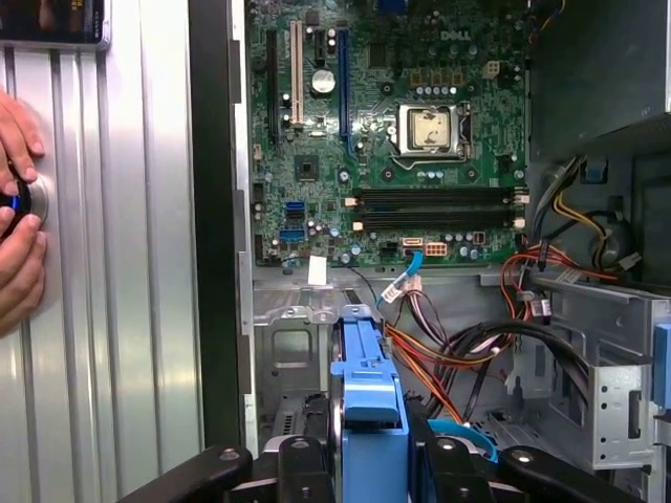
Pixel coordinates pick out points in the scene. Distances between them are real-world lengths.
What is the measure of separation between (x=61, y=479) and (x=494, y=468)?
0.439 meters

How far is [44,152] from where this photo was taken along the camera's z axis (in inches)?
14.51

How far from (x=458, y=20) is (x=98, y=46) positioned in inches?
12.45

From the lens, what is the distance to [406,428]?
125 mm

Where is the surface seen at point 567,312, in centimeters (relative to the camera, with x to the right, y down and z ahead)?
(17.6, 4.3, 31.2)

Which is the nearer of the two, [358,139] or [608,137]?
[608,137]

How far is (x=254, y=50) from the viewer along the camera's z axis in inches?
13.92

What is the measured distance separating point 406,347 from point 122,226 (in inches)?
10.80

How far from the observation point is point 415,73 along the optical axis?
0.358 meters

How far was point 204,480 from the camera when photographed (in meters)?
0.094

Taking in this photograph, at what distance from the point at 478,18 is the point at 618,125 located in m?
0.165

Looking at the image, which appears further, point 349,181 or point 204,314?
point 349,181

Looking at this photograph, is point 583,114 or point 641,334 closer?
point 641,334

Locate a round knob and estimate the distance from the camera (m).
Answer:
(30, 200), 0.356 m

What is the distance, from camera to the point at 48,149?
0.369 meters

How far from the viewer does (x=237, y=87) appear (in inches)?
8.31

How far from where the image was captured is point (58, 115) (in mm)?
368

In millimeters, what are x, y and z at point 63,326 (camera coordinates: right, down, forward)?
(-251, 65, 379)
